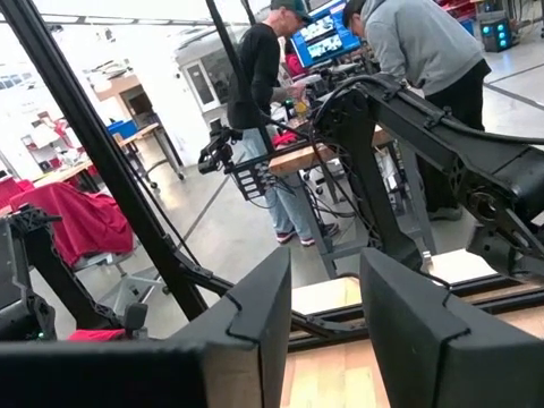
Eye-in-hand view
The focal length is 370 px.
The depth of the spot at pixel (x=168, y=332) is 8.1 ft.
The depth of the table seen at (x=458, y=268) is 2.3 ft.
The depth of the spot at pixel (x=508, y=263) is 1.1 ft.
The depth of the spot at pixel (x=519, y=204) is 0.9 ft.
The depth of the spot at pixel (x=82, y=239) is 8.3 ft.
The depth of the spot at pixel (x=181, y=113) is 18.7 ft.
The distance from the camera to the spot at pixel (x=457, y=254) is 2.4 ft.
The image puts the spot at pixel (x=205, y=198) at a depth of 15.0 ft.
